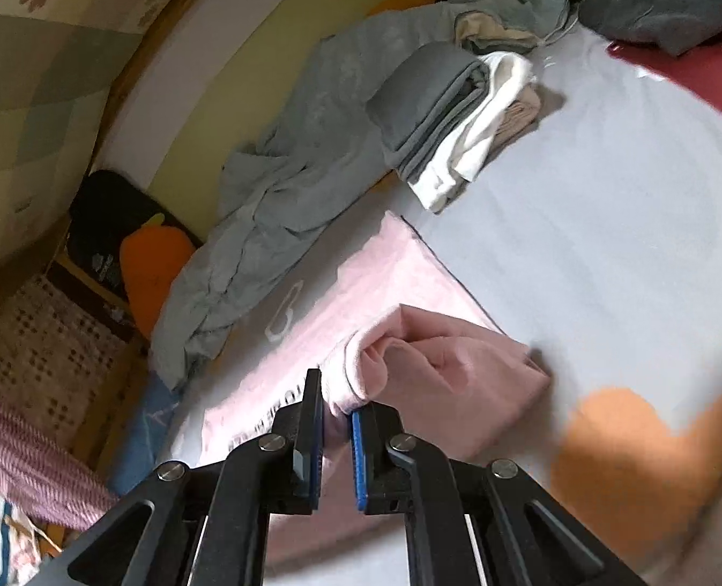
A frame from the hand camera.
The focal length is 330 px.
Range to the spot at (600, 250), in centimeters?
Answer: Approximately 16.7 cm.
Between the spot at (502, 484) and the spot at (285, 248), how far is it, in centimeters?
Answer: That's roughly 67.9 cm.
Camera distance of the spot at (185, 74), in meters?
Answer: Estimated at 0.859 m.
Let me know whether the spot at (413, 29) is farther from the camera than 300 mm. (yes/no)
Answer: Yes.
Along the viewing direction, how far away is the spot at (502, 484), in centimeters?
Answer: The camera is 6.0 cm from the spot at (502, 484).
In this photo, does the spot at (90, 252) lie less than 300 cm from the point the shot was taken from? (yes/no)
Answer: Yes.
